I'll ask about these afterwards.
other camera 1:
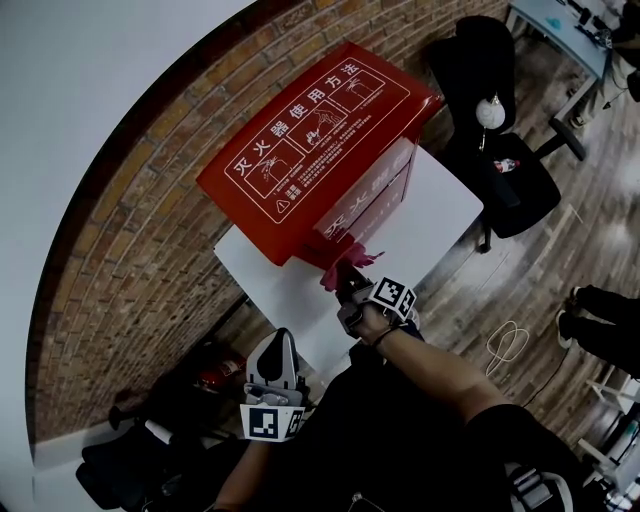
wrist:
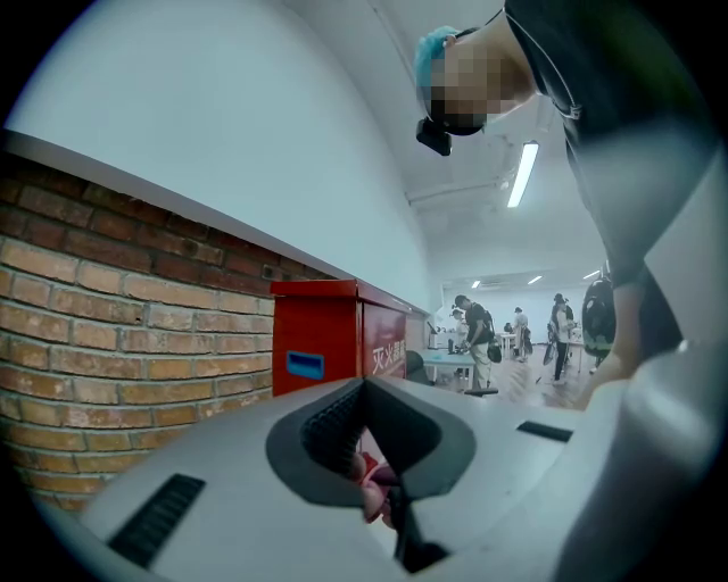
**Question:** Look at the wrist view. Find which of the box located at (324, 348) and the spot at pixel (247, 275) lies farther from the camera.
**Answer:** The spot at pixel (247, 275) is more distant.

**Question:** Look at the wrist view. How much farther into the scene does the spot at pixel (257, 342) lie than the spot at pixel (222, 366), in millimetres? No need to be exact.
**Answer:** Just about 102 millimeters.

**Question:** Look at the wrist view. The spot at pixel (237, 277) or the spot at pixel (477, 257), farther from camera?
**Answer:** The spot at pixel (477, 257) lies farther out.

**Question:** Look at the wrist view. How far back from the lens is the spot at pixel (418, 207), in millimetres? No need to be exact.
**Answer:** Depth: 2320 millimeters.

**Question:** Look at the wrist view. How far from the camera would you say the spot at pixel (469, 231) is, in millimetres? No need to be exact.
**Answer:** Looks like 2739 millimeters.

